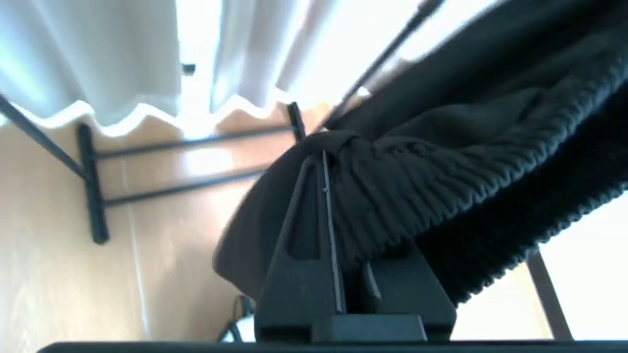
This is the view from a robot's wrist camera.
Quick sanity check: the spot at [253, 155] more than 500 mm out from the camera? Yes.
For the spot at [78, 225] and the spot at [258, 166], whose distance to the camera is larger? The spot at [258, 166].
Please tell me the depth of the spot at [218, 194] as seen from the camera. 1170 mm.
